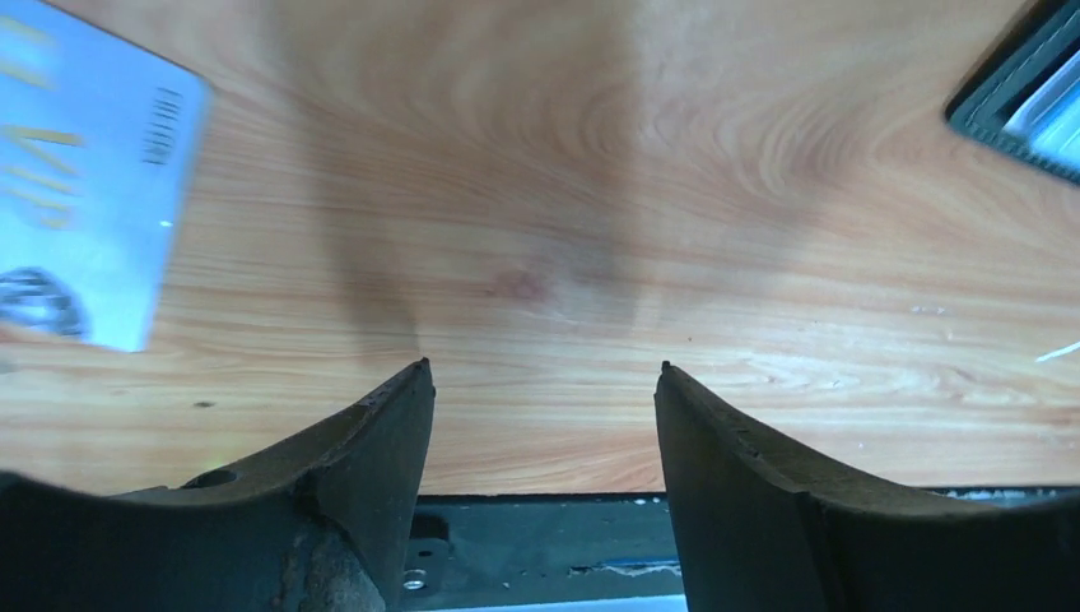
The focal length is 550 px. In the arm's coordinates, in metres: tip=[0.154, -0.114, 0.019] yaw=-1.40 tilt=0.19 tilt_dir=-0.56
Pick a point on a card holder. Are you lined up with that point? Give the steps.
Card holder: at (1014, 107)
Spot straight below the gripper: (538, 336)
Error right in the picture: about 0.100 m
Error up in the picture: about 0.069 m
Picture right, in the arm's axes = (cos(yaw), sin(yaw)) = (cos(-1.40), sin(-1.40)) = (0.170, -0.985)
Picture up, in the arm's axes = (-sin(yaw), cos(yaw)) = (0.985, 0.170)
Move = error right * picture right + error up * picture up = 0.100 * (0.170, -0.985) + 0.069 * (0.985, 0.170) = (0.085, -0.087) m
Goal = tip + move = (0.154, -0.114) + (0.085, -0.087) = (0.239, -0.201) m
Distance to move = sqrt(0.085^2 + (-0.087)^2) = 0.122 m
Lined up (within 0.02 m)? 0.122 >= 0.02, so no
